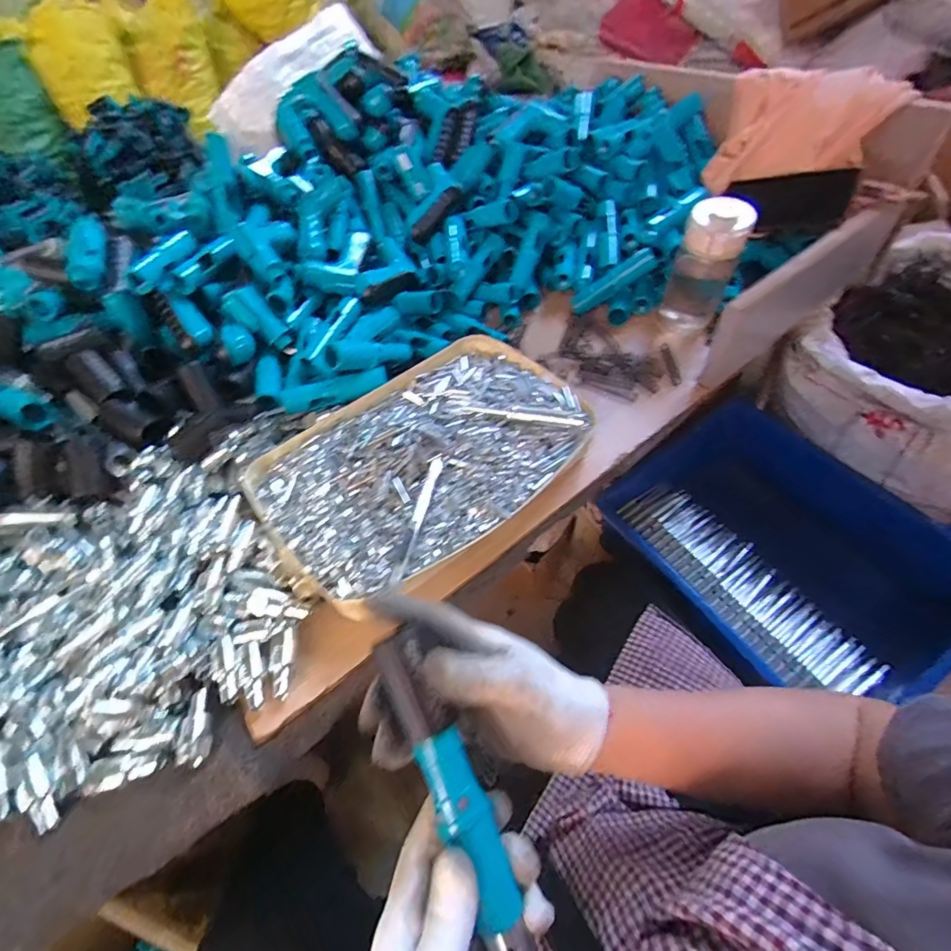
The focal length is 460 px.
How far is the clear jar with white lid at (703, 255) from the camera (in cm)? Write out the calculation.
Edge pixels: (734, 197), (677, 330)
Physical size ≈ 18.1 cm
Size in the image = √((734 − 677)² + (330 − 197)²) = 145 px
Depth = focal length × physical size / size in the image = 460 × 18.1 / 145 = 57.4 cm
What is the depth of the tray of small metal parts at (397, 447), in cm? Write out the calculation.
Edge pixels: (282, 559), (563, 382)
Physical size ≈ 34.3 cm
Size in the image = √((563 − 282)² + (559 − 382)²) = 332 px
Depth = focal length × physical size / size in the image = 460 × 34.3 / 332 = 47.5 cm
